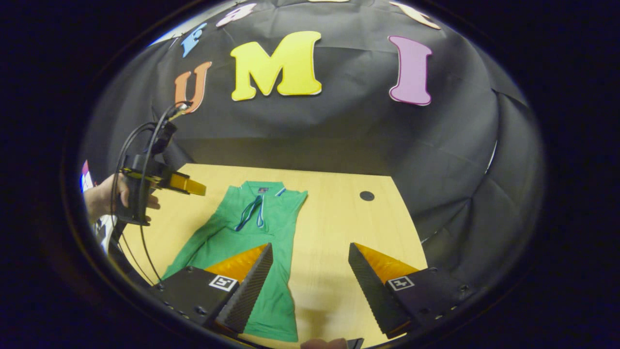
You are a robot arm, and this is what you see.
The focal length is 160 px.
Relative to the camera, the point at 314,144 sits at a depth of 56 centimetres.
From where the picture was taken, the table near 334,223 is about 42 centimetres away.
From the shirt near 242,228 to the table near 334,223 it is 26 centimetres.
Of the point at 325,106 and the shirt near 242,228, the more remote from the camera is the point at 325,106.
The point at 439,204 sits 49 centimetres from the camera.
The depth of the point at 360,105 is 42 centimetres.
Looking at the point at 298,257 and the point at 441,172, the one further back is the point at 441,172.
The point at 423,140 lies at roughly 44 centimetres from the camera.
